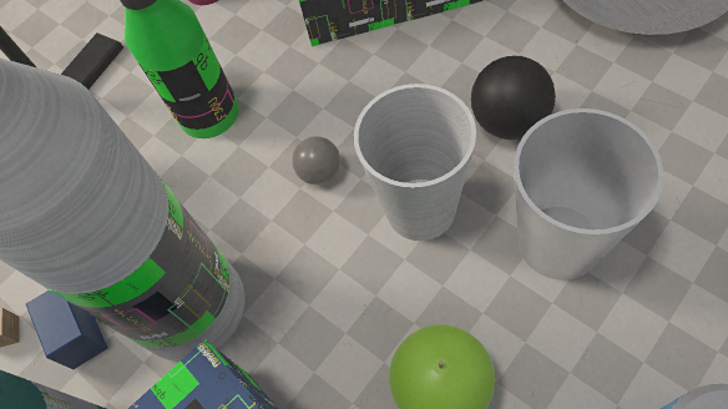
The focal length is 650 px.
(1) Quick one: depth of the bottle at (x=175, y=54)?
A) 1.90 m B) 0.24 m C) 0.48 m D) 0.96 m
Solution: C)
(2) What's the camera's distance to the block at (x=65, y=331)?
A) 4.44 m B) 0.47 m C) 0.99 m D) 2.10 m
Solution: B)
(3) Straight-line distance, the block at (x=65, y=331) to the bottle at (x=175, y=54)?
A) 0.31 m B) 0.22 m
Solution: B)
(4) Which of these is closer to the viewer: the spot at (x=564, y=92) or the spot at (x=711, y=364)?
A) the spot at (x=564, y=92) B) the spot at (x=711, y=364)
Solution: B)
(5) Is it the spot at (x=393, y=321) or the spot at (x=9, y=23) that's farther from the camera?
A) the spot at (x=9, y=23) B) the spot at (x=393, y=321)
Solution: A)
